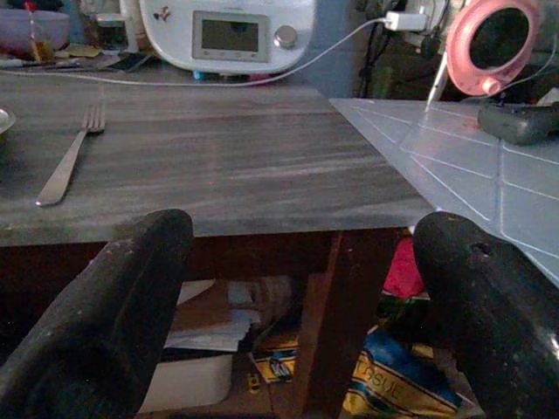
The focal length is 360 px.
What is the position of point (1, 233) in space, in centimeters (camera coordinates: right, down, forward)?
(-17.3, 1.5, 21.8)

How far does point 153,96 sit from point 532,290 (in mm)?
464

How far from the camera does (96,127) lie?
35.0 cm

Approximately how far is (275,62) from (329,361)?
43.9 centimetres

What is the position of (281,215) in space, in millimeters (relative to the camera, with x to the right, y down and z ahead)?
(-1, 4, 264)

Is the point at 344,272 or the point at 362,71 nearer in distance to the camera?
the point at 344,272

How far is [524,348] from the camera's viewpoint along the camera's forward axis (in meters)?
0.06

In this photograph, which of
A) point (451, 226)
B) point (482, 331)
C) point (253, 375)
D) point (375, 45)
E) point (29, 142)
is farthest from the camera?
point (253, 375)

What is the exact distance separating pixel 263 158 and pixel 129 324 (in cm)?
27.8

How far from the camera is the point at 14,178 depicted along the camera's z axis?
26.0 cm

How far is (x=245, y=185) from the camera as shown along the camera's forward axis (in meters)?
0.29

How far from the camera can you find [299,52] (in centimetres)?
56.7

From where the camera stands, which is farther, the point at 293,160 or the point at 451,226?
the point at 293,160

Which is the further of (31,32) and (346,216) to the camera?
(31,32)

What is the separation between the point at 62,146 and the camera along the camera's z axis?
1.015 feet

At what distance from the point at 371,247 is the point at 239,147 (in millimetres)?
156

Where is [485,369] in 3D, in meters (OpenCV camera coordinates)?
(0.040, 0.031, 0.069)

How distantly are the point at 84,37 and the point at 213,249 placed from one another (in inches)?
23.67

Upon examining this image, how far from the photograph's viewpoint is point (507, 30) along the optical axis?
50.4cm

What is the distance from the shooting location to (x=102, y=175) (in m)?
0.28

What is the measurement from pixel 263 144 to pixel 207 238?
14.0 cm

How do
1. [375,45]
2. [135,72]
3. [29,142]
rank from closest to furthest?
[29,142], [135,72], [375,45]

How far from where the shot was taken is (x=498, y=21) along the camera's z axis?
49.7 centimetres
